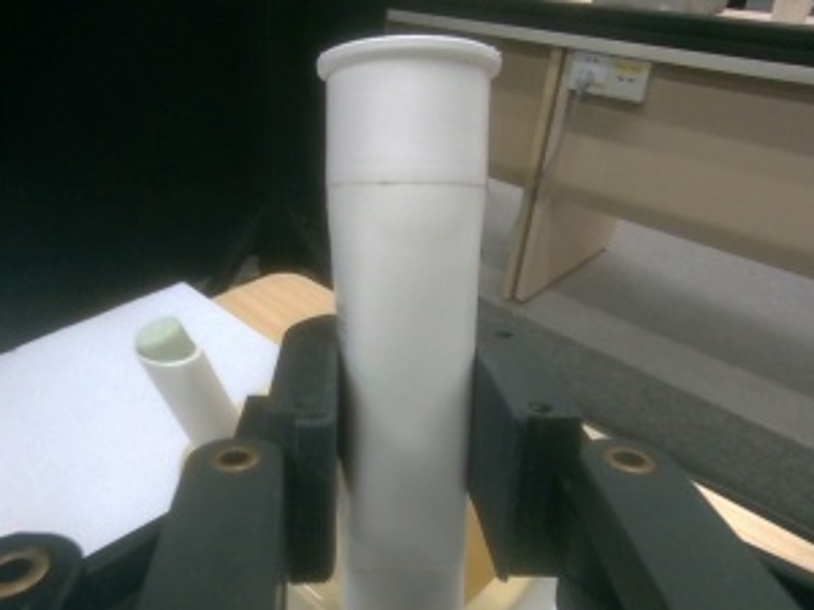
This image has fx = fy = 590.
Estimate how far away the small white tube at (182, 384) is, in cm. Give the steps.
Actual size ≈ 1.2 cm
Edge pixels: (163, 397), (210, 366)
Size in pixels = sqrt((210 - 163)^2 + (397 - 366)^2) = 56 px
Depth = focal length * actual size / size in pixels = 590 * 1.2 / 56 = 12.6 cm
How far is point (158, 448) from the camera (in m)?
0.298
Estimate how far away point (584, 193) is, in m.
1.481
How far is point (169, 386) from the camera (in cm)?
12.5
